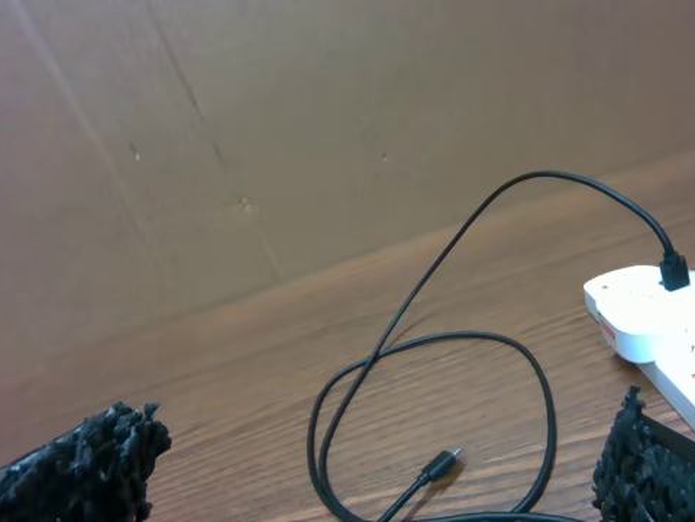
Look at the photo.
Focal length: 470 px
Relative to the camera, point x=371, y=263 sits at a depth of 61.2 centimeters.
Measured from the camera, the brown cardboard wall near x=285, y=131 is 58.7 centimeters away.
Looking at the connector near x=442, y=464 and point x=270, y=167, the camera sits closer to the connector near x=442, y=464.
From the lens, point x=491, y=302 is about 43.6 centimeters away.
